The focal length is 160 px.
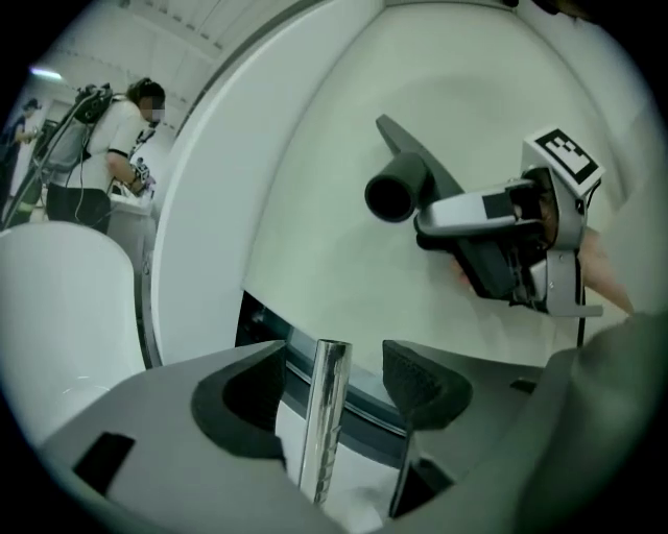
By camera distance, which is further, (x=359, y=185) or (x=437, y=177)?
(x=359, y=185)

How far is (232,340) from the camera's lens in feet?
1.194

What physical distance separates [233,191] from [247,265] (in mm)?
163

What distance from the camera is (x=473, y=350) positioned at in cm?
13.5

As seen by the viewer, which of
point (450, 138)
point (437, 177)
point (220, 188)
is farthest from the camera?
point (220, 188)

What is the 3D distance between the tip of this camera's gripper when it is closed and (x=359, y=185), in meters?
0.203

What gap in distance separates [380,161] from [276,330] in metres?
0.642

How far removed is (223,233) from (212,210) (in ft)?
0.171

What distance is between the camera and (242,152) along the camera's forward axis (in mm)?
250

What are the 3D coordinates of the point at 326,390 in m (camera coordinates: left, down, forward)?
(0.008, 0.102, 0.109)

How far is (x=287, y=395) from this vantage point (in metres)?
0.368

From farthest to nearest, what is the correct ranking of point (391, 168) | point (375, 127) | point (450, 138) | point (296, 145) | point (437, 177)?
point (296, 145)
point (375, 127)
point (450, 138)
point (437, 177)
point (391, 168)

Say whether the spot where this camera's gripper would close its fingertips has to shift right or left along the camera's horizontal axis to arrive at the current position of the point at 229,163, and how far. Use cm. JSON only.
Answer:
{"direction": "left", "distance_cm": 21.4}

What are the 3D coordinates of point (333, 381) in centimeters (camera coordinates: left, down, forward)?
(0.2, 9.4, 11.2)

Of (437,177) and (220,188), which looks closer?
(437,177)

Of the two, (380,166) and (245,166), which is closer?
(380,166)

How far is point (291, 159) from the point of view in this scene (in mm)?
288

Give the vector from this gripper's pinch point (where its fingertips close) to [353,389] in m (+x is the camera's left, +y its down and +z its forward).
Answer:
(-0.050, 0.354, 0.329)

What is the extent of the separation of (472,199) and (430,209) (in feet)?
0.108

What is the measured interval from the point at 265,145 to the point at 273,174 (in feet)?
0.235

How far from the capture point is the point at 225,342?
34.7cm

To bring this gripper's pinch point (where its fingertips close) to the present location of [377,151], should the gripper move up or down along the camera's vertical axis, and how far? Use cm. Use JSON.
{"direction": "up", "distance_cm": 22.6}

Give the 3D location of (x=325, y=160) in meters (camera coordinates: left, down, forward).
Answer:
(0.019, -0.188, 0.247)

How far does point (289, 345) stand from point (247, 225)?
46.1 centimetres

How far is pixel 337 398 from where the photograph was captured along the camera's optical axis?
108 mm

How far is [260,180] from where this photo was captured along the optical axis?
304 millimetres

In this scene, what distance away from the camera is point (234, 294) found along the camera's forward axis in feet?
1.113
